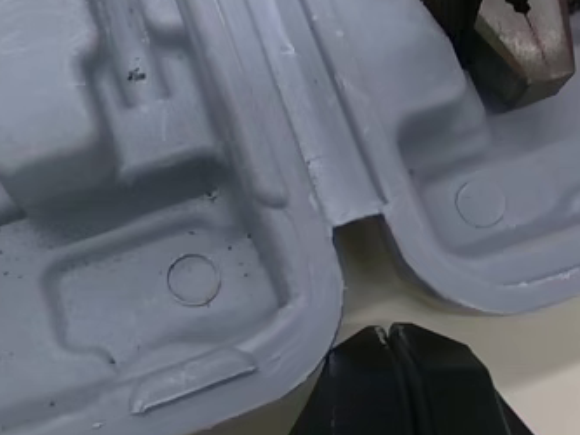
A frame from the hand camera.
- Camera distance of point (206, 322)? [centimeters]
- Approximately 10.1 centimeters
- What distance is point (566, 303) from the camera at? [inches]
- Approximately 4.3 inches
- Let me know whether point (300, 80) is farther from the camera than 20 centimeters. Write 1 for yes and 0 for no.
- 0
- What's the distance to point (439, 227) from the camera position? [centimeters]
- Approximately 10.5 centimeters
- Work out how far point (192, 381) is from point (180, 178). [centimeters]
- Approximately 3.3 centimeters
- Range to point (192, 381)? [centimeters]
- Approximately 8.1 centimeters
